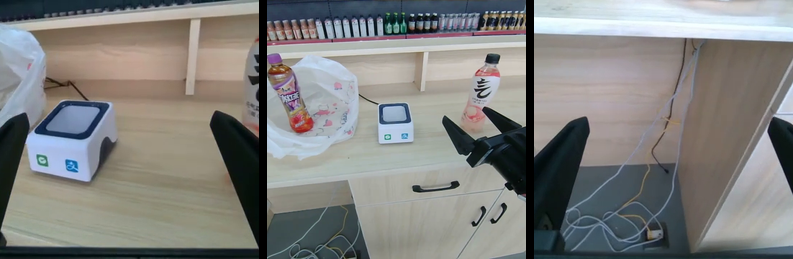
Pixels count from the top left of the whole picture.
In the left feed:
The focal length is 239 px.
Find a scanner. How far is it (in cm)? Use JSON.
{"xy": [72, 137], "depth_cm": 30.3}
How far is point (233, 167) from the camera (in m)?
0.102
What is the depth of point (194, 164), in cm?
32.1
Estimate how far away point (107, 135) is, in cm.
34.8
